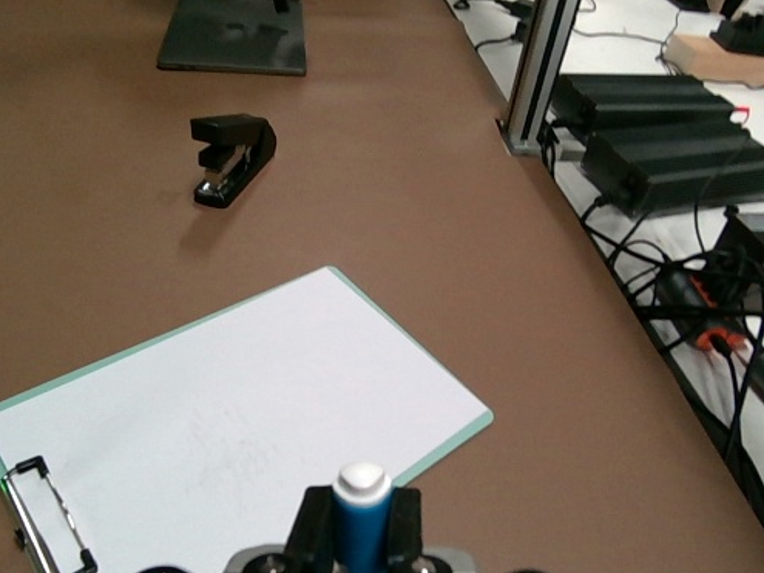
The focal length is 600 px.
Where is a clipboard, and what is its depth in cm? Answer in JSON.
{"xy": [182, 445], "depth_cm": 41.6}
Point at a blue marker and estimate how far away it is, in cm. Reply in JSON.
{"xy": [361, 488], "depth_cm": 14.6}
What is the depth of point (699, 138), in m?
0.79
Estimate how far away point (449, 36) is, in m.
1.11
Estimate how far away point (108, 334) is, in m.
0.48
